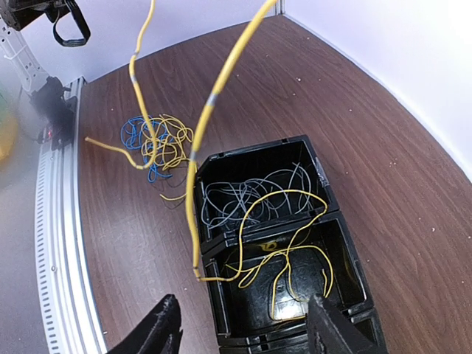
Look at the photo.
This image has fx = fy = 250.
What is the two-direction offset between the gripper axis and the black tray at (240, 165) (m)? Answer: Left 0.002 metres / down 0.041 metres.
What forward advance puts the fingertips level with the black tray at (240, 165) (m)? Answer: Approximately 0.264 metres.
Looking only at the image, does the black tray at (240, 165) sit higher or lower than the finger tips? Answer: Higher.
